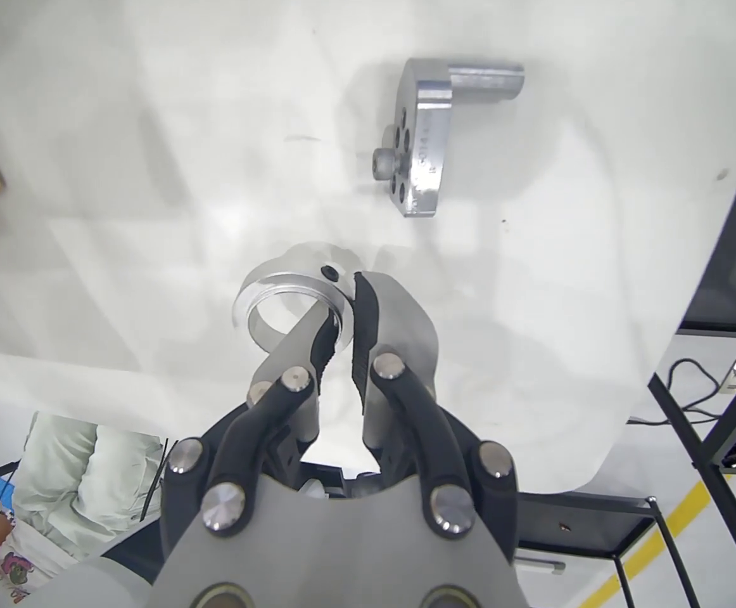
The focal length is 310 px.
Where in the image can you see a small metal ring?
[259, 291]

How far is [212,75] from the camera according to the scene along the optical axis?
0.333 feet

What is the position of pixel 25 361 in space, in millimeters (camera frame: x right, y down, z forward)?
(-336, 57, 255)

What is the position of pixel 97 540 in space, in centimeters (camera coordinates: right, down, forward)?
(-64.6, 57.0, 63.2)

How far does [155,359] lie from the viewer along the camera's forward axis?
20.5 cm

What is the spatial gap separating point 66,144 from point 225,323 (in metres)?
0.117

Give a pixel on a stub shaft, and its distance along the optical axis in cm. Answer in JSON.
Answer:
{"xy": [427, 147], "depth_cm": 8.2}

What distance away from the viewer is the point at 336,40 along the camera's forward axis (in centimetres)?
9.0

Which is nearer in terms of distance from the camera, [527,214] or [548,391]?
[527,214]

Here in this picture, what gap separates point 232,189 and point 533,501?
1384 millimetres

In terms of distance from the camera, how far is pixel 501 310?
5.27 inches

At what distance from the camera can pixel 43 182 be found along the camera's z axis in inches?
5.51

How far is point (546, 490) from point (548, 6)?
0.261m

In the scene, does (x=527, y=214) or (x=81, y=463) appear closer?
(x=527, y=214)

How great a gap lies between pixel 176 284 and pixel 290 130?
0.361 ft

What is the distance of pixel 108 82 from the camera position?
0.108m

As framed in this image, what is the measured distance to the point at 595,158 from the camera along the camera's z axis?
97mm

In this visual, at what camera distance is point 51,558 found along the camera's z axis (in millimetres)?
598

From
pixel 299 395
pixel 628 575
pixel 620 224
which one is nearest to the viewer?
pixel 299 395
